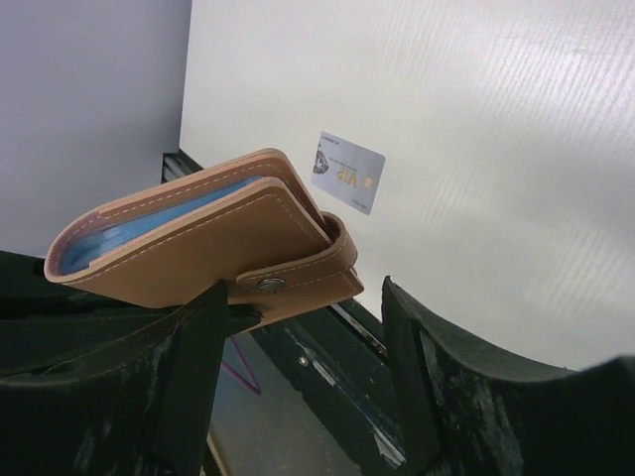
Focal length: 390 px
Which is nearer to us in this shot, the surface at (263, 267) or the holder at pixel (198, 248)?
Pretty sure it's the holder at pixel (198, 248).

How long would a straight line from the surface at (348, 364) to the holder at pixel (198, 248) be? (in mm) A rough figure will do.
About 304 millimeters, straight-line.

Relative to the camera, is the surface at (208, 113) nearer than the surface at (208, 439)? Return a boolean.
true

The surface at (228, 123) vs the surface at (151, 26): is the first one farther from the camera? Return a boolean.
false

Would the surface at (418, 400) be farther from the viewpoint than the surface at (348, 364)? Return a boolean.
false

